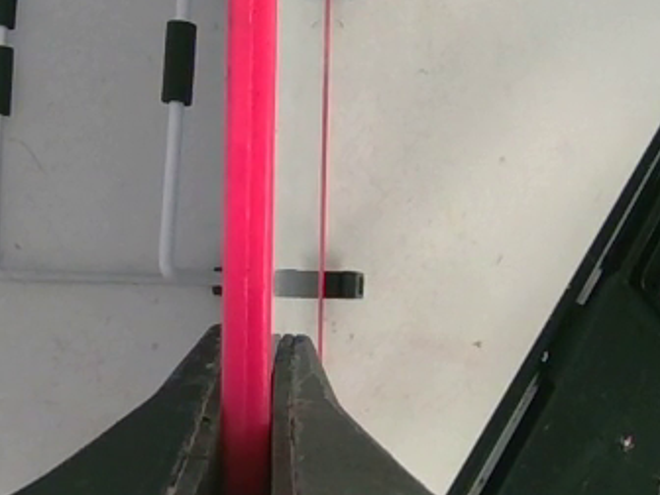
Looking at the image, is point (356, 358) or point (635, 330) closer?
point (356, 358)

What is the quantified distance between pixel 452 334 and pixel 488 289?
0.118 ft

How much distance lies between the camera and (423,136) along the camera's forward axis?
18.17 inches

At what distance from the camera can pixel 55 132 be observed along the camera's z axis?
1.131 feet

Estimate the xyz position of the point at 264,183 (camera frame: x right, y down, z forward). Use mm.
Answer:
(-8, -8, 103)

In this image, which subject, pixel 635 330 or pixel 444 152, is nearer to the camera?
pixel 444 152

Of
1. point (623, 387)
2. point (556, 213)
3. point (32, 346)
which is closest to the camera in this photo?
point (32, 346)

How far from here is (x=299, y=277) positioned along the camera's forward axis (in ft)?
1.358

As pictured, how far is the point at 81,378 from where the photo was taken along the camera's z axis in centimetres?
35.4

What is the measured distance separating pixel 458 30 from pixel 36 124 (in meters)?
0.244

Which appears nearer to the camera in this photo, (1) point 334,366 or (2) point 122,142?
(2) point 122,142

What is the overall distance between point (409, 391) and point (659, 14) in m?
0.318

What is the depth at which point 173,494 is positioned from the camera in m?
0.078

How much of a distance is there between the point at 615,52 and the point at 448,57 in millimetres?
147

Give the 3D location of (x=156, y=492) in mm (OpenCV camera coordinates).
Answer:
(-16, 23, 78)

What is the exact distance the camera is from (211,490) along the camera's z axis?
0.091 meters

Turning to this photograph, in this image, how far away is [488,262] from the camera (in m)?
0.492

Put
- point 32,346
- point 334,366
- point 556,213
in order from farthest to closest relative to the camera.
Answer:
1. point 556,213
2. point 334,366
3. point 32,346

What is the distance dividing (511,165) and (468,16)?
8.9 cm

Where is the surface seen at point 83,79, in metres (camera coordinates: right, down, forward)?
(-0.103, -0.070, 0.351)

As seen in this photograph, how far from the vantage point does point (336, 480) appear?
8.2 cm

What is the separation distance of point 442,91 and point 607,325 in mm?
195

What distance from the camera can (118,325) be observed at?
0.362 meters
